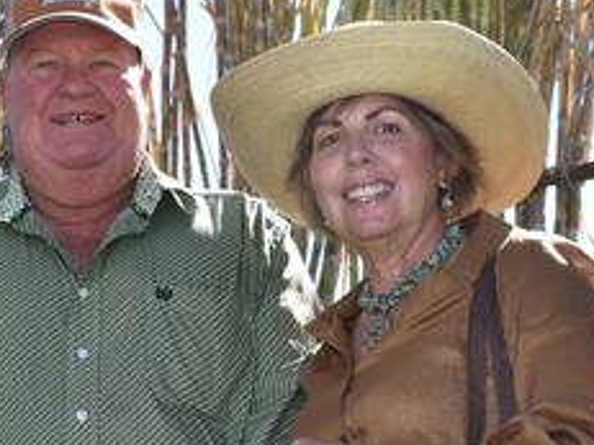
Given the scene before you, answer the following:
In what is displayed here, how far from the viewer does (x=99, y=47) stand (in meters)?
2.58

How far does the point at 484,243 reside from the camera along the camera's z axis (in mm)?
2280

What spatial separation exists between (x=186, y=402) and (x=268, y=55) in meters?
0.41

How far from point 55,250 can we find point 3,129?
0.69m

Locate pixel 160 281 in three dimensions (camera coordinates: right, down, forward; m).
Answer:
(-0.16, 0.07, 2.52)

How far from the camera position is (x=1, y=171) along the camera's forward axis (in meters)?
3.20

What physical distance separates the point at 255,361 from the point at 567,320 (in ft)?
1.70

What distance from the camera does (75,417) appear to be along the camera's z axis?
2.43 m

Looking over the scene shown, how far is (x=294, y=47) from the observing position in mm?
2509

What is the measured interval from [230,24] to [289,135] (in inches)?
41.8

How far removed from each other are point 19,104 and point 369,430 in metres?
0.64

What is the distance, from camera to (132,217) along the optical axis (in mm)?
2554

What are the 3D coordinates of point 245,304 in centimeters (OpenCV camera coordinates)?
(-6, 10, 257)

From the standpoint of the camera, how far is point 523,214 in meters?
3.60

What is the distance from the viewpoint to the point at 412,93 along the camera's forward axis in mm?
2404

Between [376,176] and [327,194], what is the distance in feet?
0.20

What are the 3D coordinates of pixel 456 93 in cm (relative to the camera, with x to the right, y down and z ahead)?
(17, -14, 241)

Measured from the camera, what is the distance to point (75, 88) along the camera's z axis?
2.54 m
